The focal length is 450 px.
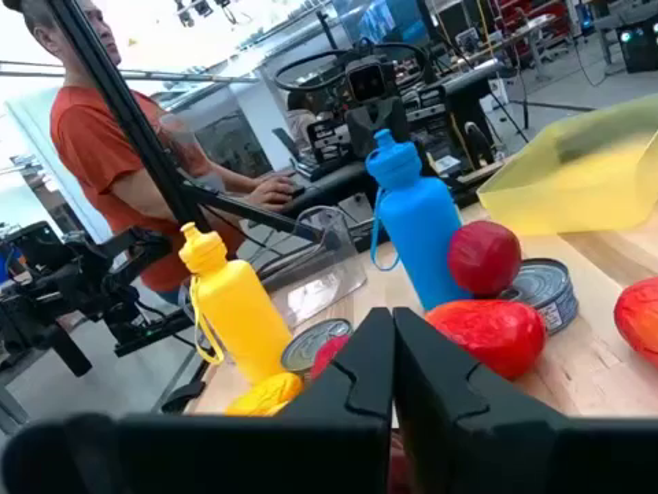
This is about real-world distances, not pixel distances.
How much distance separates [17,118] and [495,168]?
4506mm

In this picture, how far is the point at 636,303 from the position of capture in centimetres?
28.1

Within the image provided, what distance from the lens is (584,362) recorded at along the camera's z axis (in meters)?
0.320

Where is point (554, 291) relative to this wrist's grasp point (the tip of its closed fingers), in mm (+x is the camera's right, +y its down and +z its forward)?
(174, 18, 257)

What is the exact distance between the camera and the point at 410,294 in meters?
0.549

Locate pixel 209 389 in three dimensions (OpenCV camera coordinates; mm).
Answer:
(-154, 183, 579)

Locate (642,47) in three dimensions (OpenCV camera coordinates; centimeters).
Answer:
(312.6, -199.1, 427.6)

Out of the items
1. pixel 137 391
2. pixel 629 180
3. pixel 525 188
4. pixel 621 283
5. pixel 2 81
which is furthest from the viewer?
pixel 2 81

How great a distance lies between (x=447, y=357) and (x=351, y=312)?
20.14 inches

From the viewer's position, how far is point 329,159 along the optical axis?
2.073ft

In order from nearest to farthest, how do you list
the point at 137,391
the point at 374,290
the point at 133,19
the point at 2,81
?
the point at 374,290 → the point at 137,391 → the point at 2,81 → the point at 133,19

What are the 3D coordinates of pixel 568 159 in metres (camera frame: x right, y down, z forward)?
(0.380, -0.138, 0.688)

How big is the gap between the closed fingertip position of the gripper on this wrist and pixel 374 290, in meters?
0.508

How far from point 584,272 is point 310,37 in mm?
5627

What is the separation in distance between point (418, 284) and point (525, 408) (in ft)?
1.352

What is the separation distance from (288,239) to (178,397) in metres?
0.330

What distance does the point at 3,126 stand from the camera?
13.567 ft

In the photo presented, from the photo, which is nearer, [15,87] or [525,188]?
[525,188]

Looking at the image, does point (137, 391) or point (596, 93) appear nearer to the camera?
point (137, 391)

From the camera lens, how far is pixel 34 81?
409.0cm

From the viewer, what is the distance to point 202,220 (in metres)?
0.782

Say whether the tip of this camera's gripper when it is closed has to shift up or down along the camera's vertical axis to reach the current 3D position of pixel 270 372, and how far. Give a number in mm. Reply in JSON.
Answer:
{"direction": "down", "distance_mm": 123}

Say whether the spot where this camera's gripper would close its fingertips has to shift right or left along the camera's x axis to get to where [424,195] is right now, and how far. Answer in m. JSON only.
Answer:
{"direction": "right", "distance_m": 0.075}

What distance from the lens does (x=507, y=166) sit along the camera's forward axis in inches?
23.69

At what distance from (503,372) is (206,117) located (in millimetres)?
5528

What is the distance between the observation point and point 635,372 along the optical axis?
291mm

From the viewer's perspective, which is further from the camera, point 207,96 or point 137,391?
point 207,96
